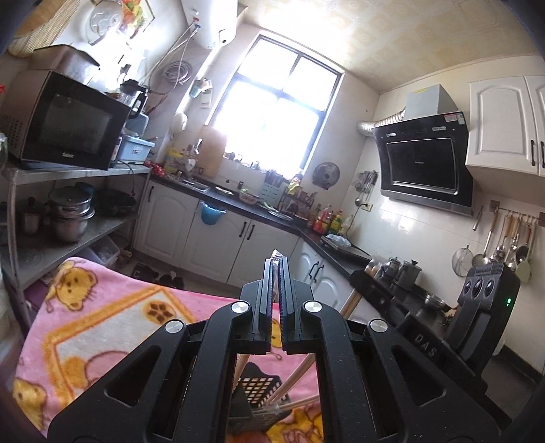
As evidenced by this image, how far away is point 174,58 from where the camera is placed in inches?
48.11

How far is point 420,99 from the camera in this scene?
40.77 inches

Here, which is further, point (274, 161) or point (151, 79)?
point (274, 161)

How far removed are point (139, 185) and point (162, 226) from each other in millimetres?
360

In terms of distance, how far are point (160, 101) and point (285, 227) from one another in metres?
1.49

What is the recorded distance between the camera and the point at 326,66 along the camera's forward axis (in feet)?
6.72

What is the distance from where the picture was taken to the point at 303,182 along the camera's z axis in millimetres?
2132

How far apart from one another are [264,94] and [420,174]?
1.73 m

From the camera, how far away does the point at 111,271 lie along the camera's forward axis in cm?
46.5

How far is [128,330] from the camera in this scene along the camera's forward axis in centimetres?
33.5

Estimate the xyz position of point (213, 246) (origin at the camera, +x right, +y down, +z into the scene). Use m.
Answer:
(-0.444, 0.219, 1.539)

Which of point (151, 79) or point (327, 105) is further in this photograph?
point (327, 105)

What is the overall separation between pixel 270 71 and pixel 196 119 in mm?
1024

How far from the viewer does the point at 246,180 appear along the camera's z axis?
204.1cm

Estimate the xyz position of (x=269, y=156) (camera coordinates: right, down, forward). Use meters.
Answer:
(-0.019, -0.634, 2.132)

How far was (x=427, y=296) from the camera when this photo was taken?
79.2 centimetres

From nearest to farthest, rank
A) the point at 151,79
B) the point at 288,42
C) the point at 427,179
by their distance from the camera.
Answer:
1. the point at 427,179
2. the point at 151,79
3. the point at 288,42

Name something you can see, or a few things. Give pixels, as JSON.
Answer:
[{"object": "pink teddy-bear blanket", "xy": [102, 326]}, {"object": "black microwave", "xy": [64, 125]}, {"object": "bright window", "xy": [272, 120]}]
